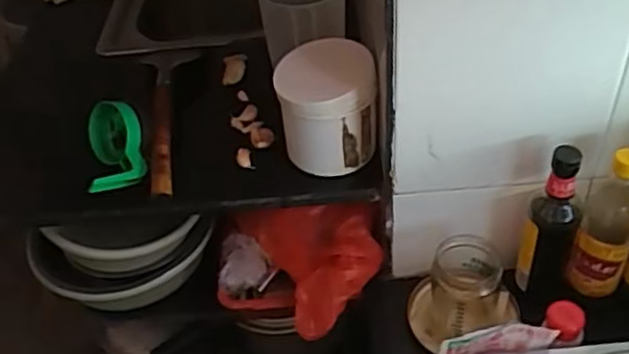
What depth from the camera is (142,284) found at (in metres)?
0.959

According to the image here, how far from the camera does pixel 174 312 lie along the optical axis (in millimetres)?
1014

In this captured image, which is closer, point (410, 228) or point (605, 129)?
point (605, 129)

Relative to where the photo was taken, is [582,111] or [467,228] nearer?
[582,111]

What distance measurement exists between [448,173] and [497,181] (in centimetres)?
6.2

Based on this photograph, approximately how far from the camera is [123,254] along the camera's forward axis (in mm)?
922

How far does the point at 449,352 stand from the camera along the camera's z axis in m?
0.699

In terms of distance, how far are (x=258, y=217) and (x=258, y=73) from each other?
21.1 centimetres

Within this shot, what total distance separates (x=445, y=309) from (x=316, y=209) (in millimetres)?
214

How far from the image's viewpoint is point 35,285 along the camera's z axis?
5.221ft

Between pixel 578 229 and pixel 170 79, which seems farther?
pixel 170 79

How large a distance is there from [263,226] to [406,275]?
0.689 ft

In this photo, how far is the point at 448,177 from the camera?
813 millimetres

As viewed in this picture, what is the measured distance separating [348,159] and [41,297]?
1.038 m

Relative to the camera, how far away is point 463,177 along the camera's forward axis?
815mm

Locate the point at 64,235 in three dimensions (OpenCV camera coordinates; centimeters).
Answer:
(-33.0, 7.7, 91.3)

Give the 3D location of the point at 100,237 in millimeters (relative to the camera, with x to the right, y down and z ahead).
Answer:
(-280, 78, 904)

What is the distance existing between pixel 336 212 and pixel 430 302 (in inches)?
6.86

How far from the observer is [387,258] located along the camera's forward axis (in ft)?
2.996

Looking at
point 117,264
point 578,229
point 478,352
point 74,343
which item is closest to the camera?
point 478,352

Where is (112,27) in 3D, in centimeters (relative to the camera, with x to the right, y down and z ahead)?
(-35.4, -26.2, 119.3)

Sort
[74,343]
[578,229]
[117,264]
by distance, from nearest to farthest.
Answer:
[578,229] → [117,264] → [74,343]

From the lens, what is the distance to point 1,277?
1.614 m
